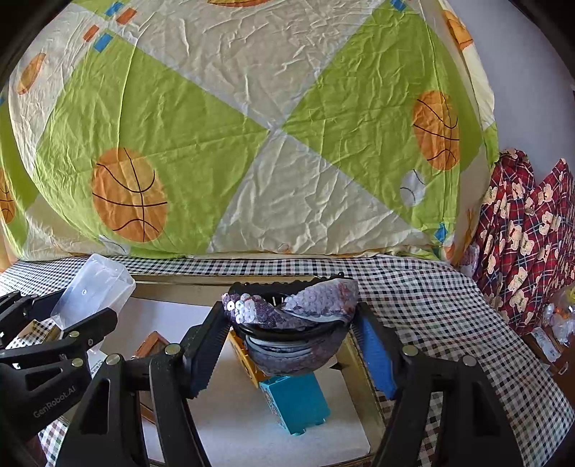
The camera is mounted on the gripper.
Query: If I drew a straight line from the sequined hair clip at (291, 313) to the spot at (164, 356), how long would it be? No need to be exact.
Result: 57 mm
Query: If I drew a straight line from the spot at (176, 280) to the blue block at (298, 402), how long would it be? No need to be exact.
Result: 192 mm
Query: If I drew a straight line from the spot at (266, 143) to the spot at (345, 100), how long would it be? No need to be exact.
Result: 140 mm
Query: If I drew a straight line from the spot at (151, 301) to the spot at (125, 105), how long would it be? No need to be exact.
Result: 296 mm
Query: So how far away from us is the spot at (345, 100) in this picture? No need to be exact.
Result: 272 mm
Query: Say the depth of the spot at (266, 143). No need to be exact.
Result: 285 mm
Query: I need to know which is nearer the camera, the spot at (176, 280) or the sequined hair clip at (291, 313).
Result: The sequined hair clip at (291, 313)
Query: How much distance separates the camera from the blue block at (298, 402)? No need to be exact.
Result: 112 mm
